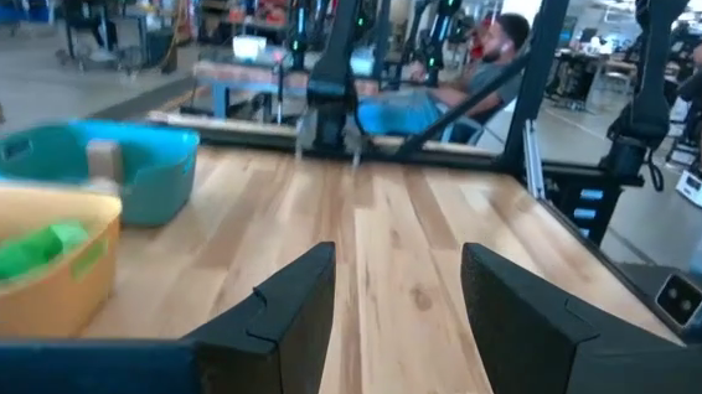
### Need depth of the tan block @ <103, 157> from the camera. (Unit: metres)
Roughly 0.526 m

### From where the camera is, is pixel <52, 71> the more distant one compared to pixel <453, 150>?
Yes

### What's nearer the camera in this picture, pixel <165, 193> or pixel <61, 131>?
Pixel <165, 193>

